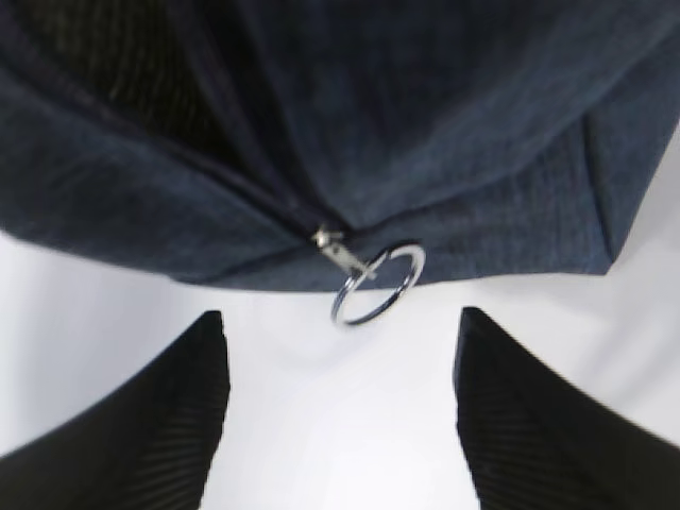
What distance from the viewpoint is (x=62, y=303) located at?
0.895 ft

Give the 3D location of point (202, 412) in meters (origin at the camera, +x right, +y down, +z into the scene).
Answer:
(-0.027, 0.034, 0.101)

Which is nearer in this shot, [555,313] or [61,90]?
[61,90]

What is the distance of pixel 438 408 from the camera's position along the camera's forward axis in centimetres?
18.5

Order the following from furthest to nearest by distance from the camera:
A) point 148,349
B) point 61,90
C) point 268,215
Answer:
1. point 148,349
2. point 268,215
3. point 61,90

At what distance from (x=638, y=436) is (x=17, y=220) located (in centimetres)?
9.9

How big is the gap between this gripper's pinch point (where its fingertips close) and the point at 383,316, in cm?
7.9

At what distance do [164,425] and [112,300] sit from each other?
196 millimetres

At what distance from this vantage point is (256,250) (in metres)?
0.114

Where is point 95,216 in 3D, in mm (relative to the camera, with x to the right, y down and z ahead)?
(-42, -3, 90)

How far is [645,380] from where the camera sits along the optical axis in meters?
0.162

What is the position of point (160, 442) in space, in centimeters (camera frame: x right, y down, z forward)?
(-2.8, 3.2, 8.2)

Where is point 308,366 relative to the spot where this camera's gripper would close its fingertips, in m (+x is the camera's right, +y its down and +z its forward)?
(-0.012, 0.027, 0.088)

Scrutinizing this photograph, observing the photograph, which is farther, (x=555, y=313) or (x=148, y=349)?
(x=148, y=349)

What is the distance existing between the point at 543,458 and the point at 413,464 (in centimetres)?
12.2

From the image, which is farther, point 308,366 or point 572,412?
point 308,366

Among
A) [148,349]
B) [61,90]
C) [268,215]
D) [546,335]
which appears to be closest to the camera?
[61,90]

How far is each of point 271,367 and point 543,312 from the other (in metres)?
0.108

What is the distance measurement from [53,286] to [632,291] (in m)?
0.269

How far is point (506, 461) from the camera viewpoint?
0.090 meters

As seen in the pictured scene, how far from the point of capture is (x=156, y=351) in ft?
0.795

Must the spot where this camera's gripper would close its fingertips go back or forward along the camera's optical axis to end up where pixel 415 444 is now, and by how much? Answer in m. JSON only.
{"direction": "forward", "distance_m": 0.065}

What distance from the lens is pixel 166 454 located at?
84mm

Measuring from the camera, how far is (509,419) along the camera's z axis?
88 millimetres

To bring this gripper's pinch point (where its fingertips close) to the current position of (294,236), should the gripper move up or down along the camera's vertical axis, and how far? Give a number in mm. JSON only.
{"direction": "up", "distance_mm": 25}

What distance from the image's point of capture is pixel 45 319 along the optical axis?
276mm

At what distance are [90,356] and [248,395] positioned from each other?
0.094 metres
